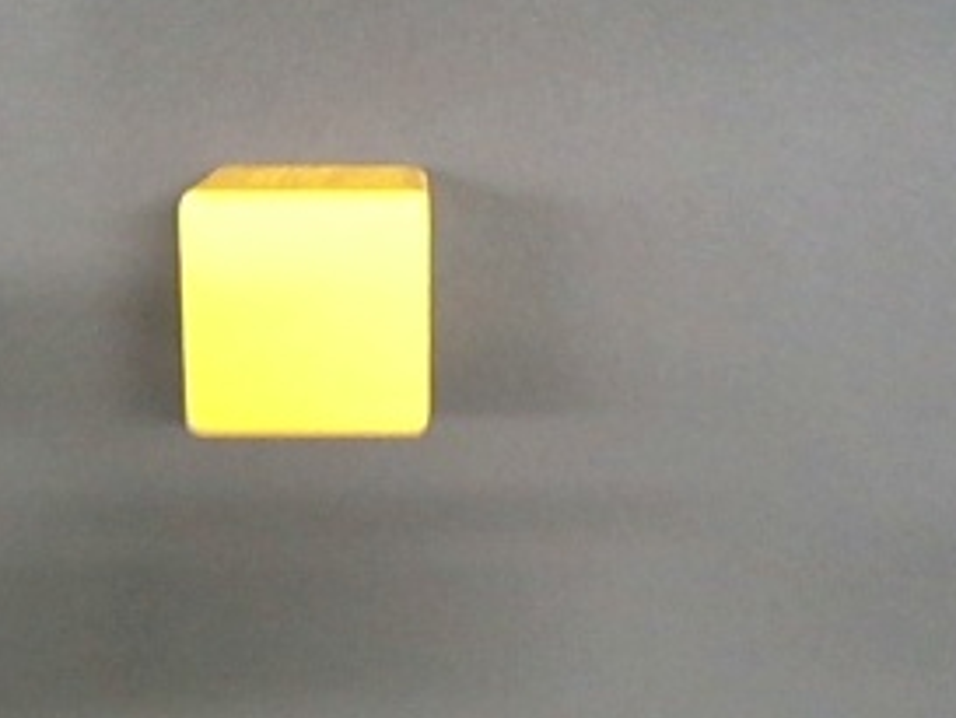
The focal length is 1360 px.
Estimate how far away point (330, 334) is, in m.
0.266
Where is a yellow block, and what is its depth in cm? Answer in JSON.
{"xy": [306, 264], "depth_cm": 26.3}
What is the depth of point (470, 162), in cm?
31.3
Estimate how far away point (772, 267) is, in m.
0.316
